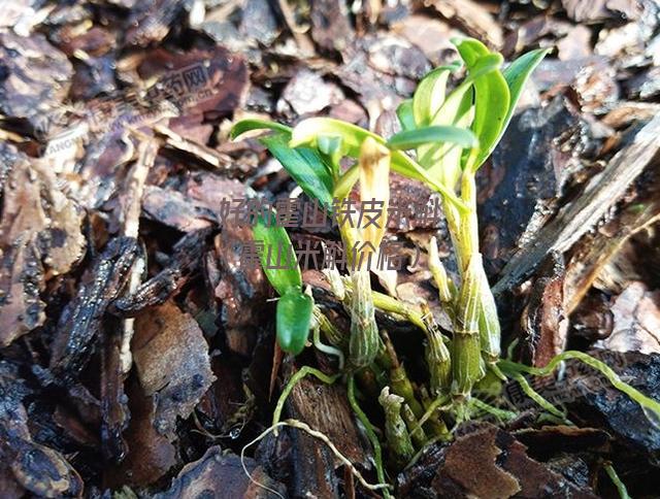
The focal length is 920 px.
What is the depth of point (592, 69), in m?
0.241
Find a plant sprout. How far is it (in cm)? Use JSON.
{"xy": [470, 301], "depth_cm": 16.2}
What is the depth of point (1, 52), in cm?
23.4
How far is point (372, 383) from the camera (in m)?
0.176
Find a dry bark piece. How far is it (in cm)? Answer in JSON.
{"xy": [528, 177], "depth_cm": 20.0}
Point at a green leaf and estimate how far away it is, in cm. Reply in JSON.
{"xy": [353, 148], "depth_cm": 15.2}
